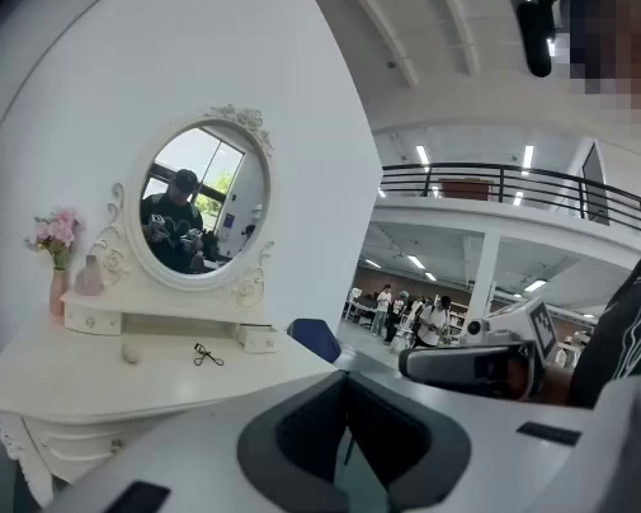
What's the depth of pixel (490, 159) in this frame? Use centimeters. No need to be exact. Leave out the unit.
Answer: 309
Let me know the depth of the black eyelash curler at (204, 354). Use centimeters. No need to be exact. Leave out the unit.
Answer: 49
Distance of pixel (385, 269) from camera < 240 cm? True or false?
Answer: false
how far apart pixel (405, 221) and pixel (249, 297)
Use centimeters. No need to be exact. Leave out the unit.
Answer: 303
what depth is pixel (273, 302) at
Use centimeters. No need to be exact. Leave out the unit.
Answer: 95
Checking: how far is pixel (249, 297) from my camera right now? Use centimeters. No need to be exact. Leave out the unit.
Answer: 81
